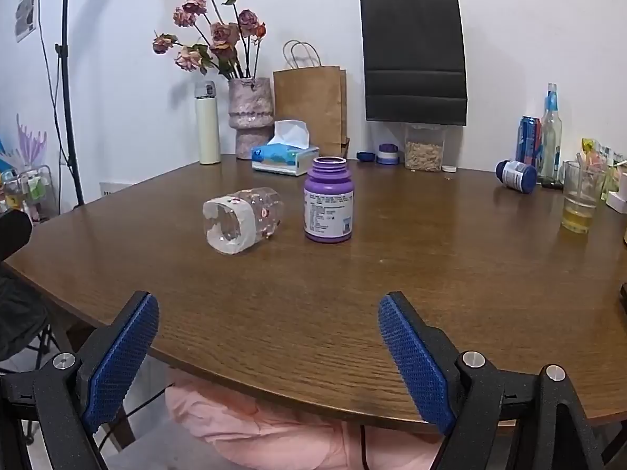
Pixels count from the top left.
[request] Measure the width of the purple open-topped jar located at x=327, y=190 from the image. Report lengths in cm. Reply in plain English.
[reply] To grasp the purple open-topped jar located at x=327, y=190, the gripper must open about 5.9 centimetres.
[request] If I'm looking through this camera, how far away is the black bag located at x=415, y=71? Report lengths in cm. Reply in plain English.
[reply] In this image, the depth of the black bag located at x=415, y=71 is roughly 64.9 centimetres.
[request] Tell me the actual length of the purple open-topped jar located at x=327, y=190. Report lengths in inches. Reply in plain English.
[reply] Judging from the image, the purple open-topped jar located at x=327, y=190 is about 4.1 inches long.
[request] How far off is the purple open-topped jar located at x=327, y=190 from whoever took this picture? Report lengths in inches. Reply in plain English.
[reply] From the viewpoint of this photo, the purple open-topped jar located at x=327, y=190 is 14.6 inches away.
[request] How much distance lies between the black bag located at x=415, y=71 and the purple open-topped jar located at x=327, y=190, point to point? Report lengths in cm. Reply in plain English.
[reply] Going straight from the black bag located at x=415, y=71 to the purple open-topped jar located at x=327, y=190 covers 48.4 centimetres.
